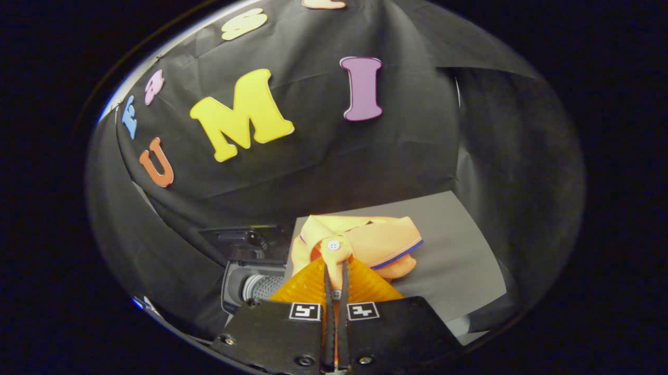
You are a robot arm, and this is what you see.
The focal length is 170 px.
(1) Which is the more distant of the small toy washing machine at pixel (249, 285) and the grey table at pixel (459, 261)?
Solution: The small toy washing machine is the more distant one.
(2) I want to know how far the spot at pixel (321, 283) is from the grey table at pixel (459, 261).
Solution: About 23.5cm apart.
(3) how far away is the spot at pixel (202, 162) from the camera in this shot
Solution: The camera is 57.2cm from the spot at pixel (202, 162).
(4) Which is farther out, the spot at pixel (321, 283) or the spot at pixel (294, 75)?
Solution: The spot at pixel (294, 75), I'd say.
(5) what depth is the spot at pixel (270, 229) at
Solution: Its depth is about 40.9cm.
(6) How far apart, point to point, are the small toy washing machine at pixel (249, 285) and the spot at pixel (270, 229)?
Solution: My estimate is 36.9cm.
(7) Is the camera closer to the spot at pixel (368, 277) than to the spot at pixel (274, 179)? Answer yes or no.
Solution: Yes.
